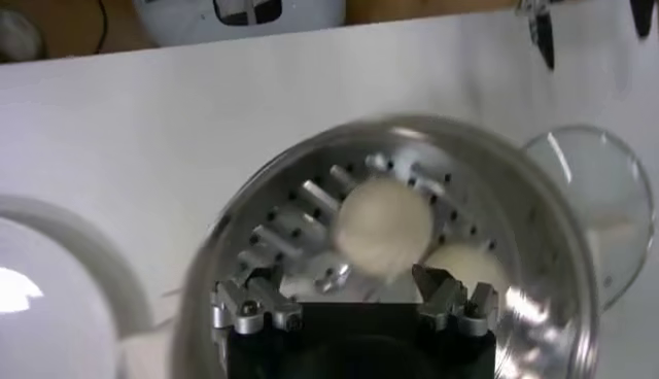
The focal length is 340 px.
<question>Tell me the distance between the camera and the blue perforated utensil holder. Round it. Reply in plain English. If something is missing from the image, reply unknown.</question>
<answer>unknown</answer>
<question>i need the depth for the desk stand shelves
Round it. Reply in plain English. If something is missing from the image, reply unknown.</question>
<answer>unknown</answer>
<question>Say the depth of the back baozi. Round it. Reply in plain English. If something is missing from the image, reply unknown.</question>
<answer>Approximately 26 cm.</answer>
